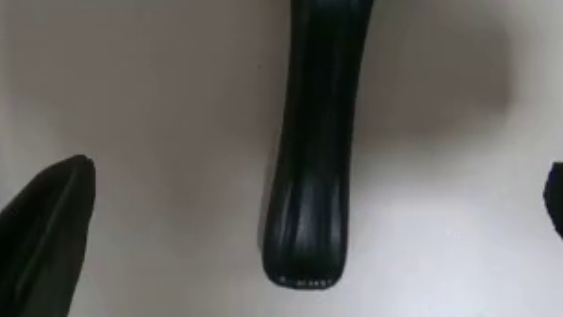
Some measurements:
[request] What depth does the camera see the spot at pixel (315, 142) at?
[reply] I'd estimate 5.6 inches.
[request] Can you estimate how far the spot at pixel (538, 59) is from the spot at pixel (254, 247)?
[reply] 3.4 inches or so.
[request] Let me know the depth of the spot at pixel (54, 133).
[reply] It's about 5.9 inches away.
